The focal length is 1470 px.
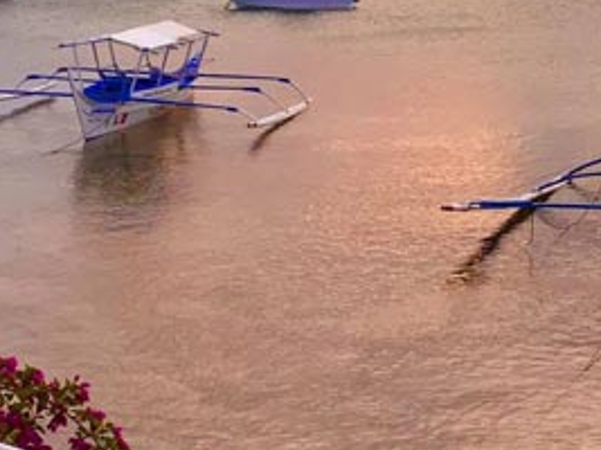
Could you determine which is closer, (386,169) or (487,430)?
(487,430)

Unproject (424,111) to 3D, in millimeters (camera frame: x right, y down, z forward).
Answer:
(2827, -2603, 33530)

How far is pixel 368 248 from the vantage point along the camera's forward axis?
20381mm

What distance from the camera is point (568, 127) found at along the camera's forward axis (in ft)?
102

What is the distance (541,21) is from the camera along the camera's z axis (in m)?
56.1

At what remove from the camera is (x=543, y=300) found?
58.4 ft

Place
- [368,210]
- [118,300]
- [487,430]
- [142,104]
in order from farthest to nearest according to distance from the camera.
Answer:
1. [142,104]
2. [368,210]
3. [118,300]
4. [487,430]

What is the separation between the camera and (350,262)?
19643 millimetres

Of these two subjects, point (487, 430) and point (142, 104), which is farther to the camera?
point (142, 104)

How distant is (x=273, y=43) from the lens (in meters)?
47.7

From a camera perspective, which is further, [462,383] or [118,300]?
[118,300]

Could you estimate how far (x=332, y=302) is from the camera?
17.7 meters

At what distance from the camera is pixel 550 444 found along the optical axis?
12.9 metres

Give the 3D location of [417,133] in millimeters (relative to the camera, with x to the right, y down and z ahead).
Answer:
(2412, -1884, 30275)

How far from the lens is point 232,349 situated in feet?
51.8

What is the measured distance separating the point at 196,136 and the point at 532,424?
1758cm

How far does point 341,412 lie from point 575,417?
2208 mm

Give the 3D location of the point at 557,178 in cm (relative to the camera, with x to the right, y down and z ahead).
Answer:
(425, -77, 2412)

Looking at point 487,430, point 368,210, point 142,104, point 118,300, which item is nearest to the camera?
point 487,430

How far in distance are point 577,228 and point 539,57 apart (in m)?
23.3

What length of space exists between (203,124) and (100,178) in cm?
616

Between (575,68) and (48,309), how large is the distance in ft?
88.0

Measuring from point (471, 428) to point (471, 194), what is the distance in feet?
36.1
